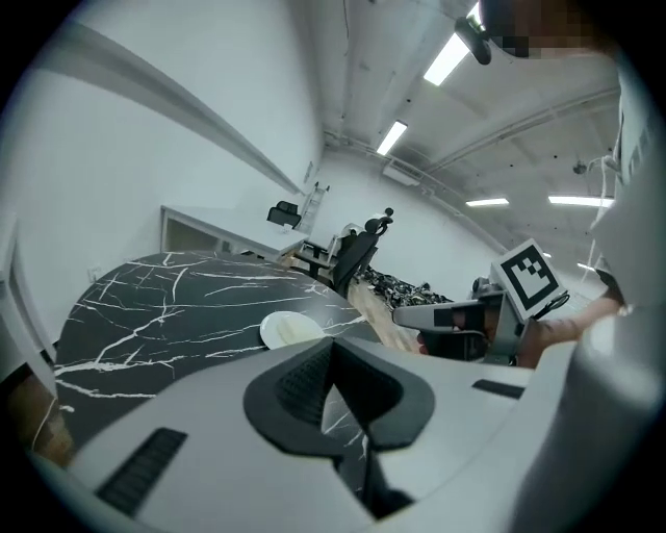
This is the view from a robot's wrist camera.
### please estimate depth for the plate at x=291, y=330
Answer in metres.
about 0.353 m

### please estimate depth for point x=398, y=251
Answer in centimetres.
about 449.1 cm

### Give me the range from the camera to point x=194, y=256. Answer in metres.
about 0.467 m

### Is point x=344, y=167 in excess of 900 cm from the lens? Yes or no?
no

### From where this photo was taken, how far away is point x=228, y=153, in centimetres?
about 117.5 cm

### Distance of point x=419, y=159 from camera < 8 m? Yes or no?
yes

